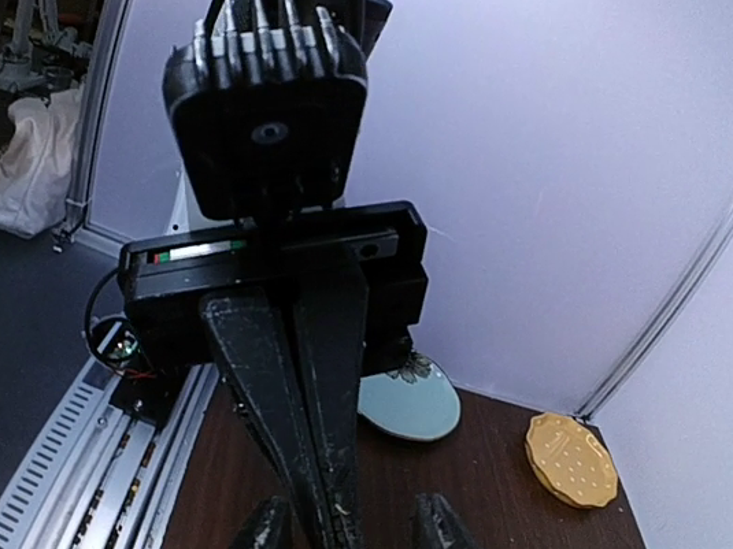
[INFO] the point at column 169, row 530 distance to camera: 367 millimetres
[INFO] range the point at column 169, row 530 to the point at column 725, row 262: 903 millimetres
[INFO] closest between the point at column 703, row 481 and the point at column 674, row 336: The point at column 703, row 481
